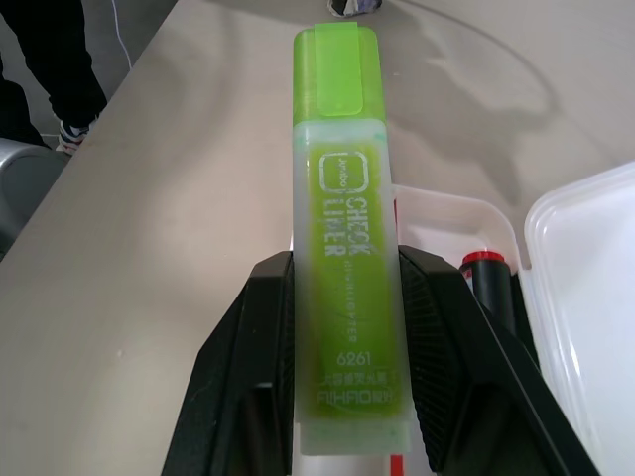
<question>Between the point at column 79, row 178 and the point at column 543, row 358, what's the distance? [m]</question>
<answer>0.200 metres</answer>
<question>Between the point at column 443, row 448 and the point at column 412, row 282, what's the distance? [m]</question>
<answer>0.031 metres</answer>
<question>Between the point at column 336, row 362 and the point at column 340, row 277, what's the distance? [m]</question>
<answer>0.017 metres</answer>
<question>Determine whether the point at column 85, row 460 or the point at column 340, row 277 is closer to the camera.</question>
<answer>the point at column 340, row 277</answer>
